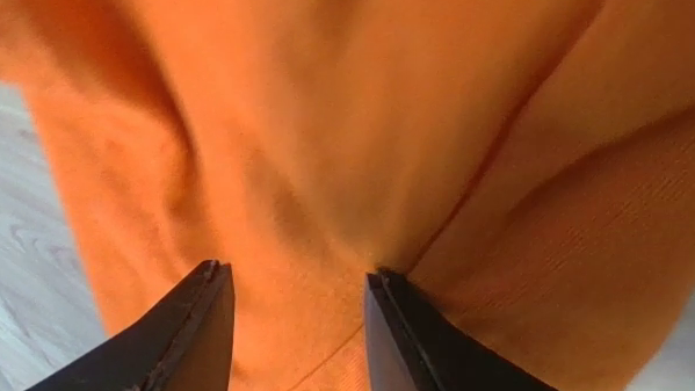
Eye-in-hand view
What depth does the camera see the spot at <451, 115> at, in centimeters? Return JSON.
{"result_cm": 12.6}
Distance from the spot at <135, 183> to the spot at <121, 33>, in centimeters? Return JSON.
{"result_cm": 4.2}
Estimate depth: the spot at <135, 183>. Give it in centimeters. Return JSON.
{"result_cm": 18.8}
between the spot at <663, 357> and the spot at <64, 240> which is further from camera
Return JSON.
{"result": "spot at <64, 240>"}
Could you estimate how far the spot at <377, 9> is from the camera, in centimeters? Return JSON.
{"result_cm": 12.3}
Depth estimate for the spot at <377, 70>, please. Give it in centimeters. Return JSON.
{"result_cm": 12.9}
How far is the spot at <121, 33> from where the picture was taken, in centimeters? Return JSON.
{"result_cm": 16.3}
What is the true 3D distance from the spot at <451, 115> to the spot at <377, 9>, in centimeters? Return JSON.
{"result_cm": 2.1}
